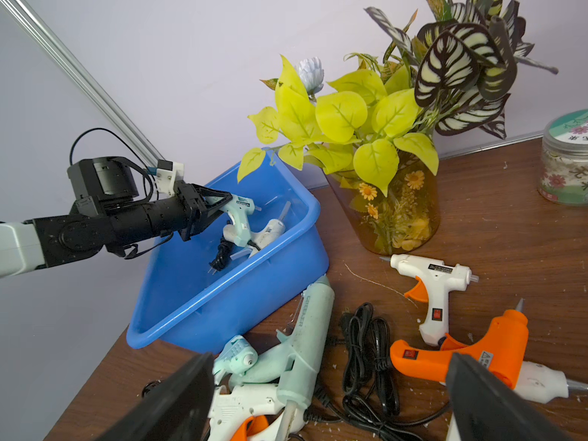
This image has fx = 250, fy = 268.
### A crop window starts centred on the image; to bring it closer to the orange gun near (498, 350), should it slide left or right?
right

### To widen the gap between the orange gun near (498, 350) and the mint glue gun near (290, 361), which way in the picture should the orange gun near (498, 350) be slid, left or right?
right

